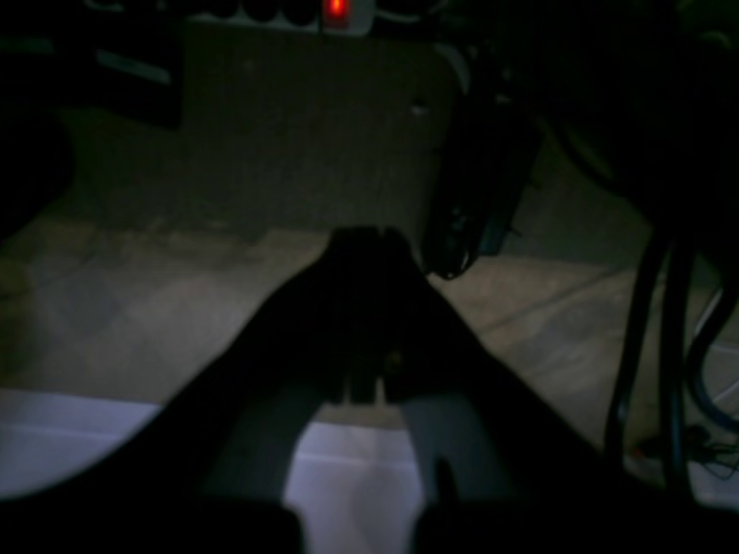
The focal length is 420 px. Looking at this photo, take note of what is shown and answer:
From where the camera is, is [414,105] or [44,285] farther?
[44,285]

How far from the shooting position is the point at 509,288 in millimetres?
753

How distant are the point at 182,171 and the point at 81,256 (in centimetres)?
27.4

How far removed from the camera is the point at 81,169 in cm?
62.1

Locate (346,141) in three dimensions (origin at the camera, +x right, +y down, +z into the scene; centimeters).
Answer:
(-3.2, -18.9, 58.3)

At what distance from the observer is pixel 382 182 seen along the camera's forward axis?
0.618m

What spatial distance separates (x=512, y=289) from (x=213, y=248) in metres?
0.524

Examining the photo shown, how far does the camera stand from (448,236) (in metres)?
0.629

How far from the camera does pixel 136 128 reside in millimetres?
580

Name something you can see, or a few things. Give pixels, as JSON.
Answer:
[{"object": "red-lit switch", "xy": [336, 8]}]

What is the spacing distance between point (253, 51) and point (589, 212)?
21.36 inches

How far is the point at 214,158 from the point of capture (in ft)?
1.982

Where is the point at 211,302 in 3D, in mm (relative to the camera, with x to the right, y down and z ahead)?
(-294, 48, 770)

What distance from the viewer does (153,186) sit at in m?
0.633

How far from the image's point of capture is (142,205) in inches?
25.66

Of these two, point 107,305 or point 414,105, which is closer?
point 414,105

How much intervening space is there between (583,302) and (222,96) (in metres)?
0.688
